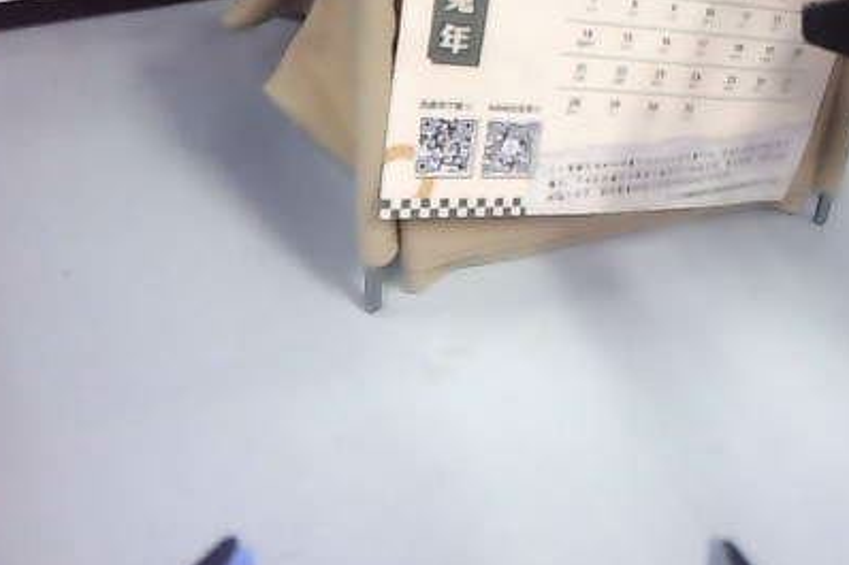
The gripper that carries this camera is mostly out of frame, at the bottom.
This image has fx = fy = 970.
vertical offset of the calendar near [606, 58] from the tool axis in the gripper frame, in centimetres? 2.9 centimetres down
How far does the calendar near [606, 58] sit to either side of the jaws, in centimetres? 1.8 centimetres to the right
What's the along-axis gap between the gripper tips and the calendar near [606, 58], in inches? 7.8 inches
